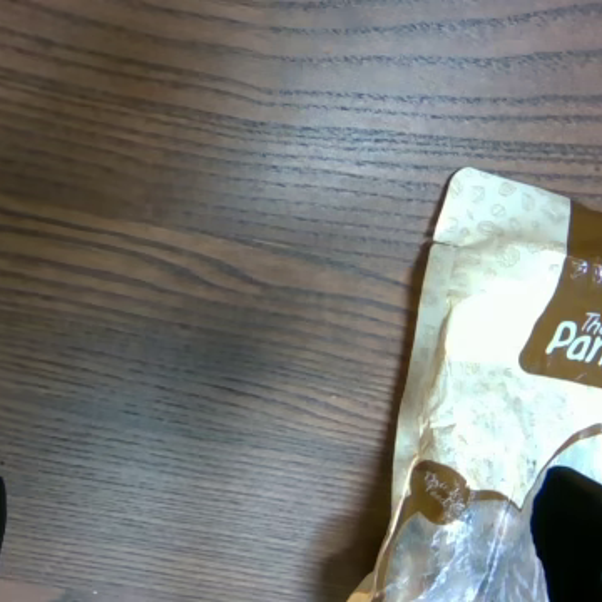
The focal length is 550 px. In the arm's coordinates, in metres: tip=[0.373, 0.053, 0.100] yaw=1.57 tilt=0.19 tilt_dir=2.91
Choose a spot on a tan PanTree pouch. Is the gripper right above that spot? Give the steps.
Tan PanTree pouch: pixel (599, 348)
Going straight down, the gripper lands at: (237, 316)
Gap right in the picture ≈ 0.130 m
Gap up in the picture ≈ -0.008 m
Picture right, in the arm's axes = (cos(yaw), sin(yaw)) = (cos(1.57), sin(1.57)) = (0.001, 1.000)
Picture up, in the arm's axes = (-sin(yaw), cos(yaw)) = (-1.000, 0.001)
Move = gap right × picture right + gap up × picture up = 0.130 × (0.001, 1.000) + (-0.008) × (-1.000, 0.001) = (0.008, 0.130) m
Target = tip + move = (0.373, 0.053) + (0.008, 0.130) = (0.381, 0.183) m
Distance to move = √(0.008² + 0.130²) = 0.130 m
Lined up (within 0.02 m)? 0.130 ≥ 0.02, so no
